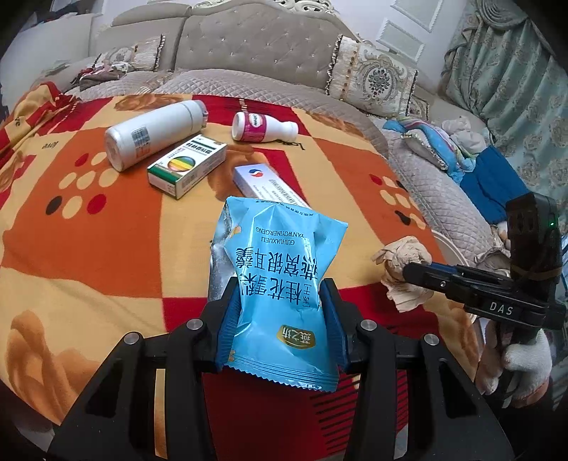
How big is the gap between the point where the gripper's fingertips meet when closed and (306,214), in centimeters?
4.8

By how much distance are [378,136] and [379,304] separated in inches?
47.28

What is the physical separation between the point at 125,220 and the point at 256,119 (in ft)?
0.80

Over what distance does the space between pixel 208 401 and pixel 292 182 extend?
276mm

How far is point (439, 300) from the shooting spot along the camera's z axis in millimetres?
229

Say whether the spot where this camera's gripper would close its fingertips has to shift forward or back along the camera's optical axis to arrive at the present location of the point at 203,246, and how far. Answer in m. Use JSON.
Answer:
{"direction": "forward", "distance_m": 0.070}

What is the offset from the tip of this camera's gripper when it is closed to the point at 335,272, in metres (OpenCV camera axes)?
(0.056, 0.008, 0.090)

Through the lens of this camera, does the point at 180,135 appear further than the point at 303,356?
Yes

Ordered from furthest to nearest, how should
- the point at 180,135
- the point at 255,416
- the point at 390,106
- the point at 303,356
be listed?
the point at 390,106 → the point at 180,135 → the point at 255,416 → the point at 303,356

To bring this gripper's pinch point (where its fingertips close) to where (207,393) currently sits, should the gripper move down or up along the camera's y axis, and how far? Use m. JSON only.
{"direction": "down", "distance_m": 0.082}

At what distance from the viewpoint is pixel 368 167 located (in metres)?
0.40

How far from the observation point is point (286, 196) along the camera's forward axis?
0.24 m

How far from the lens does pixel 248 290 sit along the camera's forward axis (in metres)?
0.11

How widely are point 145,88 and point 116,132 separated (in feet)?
3.42

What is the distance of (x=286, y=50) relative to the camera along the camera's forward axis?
1095 mm

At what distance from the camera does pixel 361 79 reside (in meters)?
1.15

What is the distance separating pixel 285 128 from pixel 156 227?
0.867 ft

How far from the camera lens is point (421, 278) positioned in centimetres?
15.3

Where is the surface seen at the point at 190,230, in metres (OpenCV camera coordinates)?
(-0.091, -0.002, 0.208)

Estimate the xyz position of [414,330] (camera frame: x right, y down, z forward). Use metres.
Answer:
(0.149, 0.110, 0.194)

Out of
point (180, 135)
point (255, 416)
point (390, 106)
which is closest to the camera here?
point (255, 416)

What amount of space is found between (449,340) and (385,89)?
1.63 m

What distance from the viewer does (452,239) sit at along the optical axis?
0.70 meters

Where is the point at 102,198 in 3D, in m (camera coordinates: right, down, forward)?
(-0.216, -0.040, 0.197)

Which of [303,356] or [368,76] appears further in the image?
[368,76]

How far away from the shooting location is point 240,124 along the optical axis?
1.001ft
